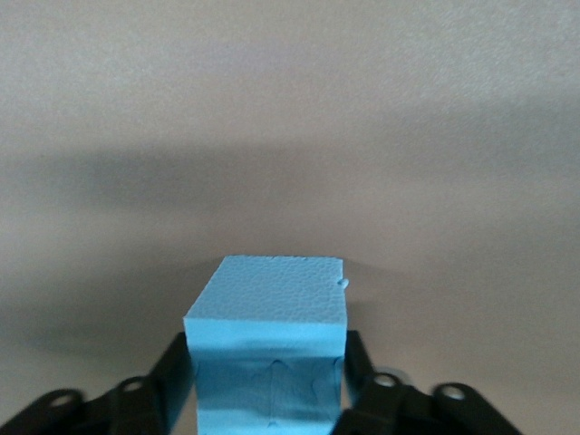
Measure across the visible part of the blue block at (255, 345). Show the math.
Actual span ≈ 5.5 cm
Endpoints: (188, 345), (344, 345)
Apparent span = 344 - 188 = 156 px
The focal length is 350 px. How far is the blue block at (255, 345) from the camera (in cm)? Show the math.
Distance = focal length * actual span / apparent span = 350 * 5.5 / 156 = 12.3 cm
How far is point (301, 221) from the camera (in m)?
0.166
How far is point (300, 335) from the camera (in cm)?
12.0
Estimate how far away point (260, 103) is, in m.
0.152
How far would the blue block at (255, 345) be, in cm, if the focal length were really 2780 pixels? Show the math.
Distance = focal length * actual span / apparent span = 2780 * 5.5 / 156 = 98.0 cm
